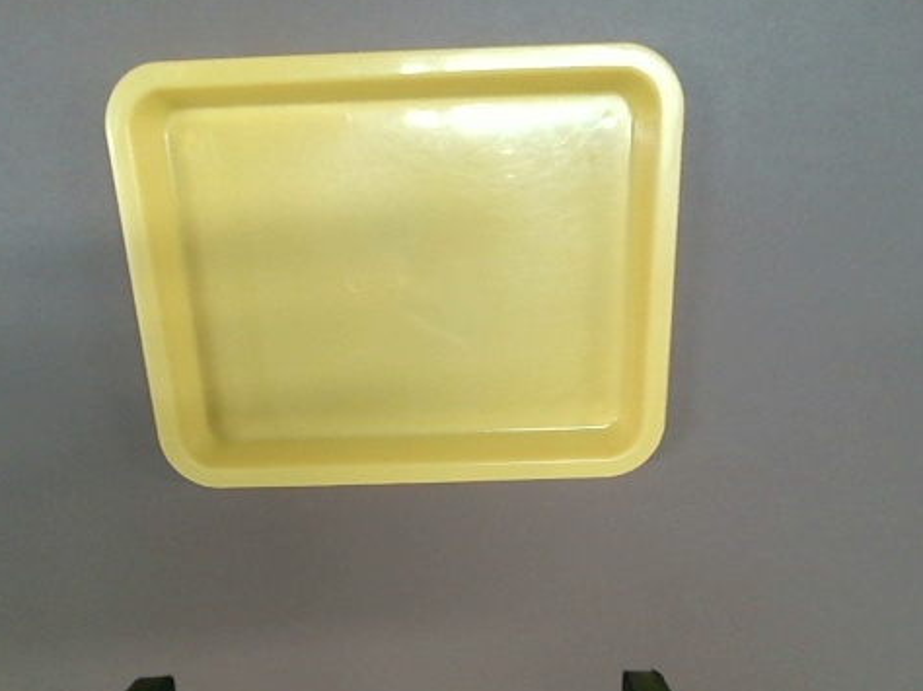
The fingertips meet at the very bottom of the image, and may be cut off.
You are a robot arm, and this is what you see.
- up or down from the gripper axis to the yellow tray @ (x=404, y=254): Up.
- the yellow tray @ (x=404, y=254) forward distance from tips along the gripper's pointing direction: 33.3 centimeters.
